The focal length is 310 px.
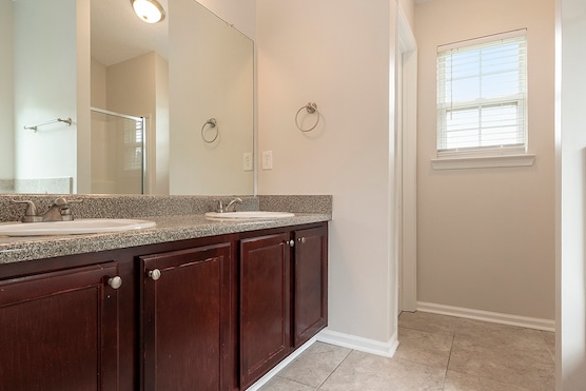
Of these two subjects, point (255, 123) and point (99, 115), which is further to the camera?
point (255, 123)

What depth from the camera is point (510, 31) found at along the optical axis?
2.48 metres

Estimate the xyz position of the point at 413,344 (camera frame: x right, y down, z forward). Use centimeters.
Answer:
(79, 98, 206)

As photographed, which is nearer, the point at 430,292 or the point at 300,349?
the point at 300,349

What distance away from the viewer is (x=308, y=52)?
2.13 meters

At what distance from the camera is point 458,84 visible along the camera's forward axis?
2658 mm

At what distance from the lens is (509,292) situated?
2.45 meters

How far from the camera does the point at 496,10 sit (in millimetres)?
2521

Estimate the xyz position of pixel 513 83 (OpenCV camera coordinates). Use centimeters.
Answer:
(169, -85, 249)

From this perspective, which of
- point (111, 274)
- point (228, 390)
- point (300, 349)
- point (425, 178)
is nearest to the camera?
point (111, 274)

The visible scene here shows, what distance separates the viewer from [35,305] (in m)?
0.68

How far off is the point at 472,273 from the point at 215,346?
2.25 meters

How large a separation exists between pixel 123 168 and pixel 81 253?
80 centimetres

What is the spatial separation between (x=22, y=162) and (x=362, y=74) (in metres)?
1.78

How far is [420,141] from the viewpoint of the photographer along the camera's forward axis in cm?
275

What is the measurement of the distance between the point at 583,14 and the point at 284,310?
1.74m

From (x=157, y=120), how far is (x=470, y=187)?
236 cm

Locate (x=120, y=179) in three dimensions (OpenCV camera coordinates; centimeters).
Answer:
(-82, -7, 144)

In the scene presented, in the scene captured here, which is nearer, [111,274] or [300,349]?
[111,274]

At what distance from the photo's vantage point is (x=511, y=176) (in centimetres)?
244

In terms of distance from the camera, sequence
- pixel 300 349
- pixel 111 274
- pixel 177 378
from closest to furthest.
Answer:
pixel 111 274
pixel 177 378
pixel 300 349

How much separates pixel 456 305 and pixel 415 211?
0.84 metres

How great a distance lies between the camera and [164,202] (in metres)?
1.61
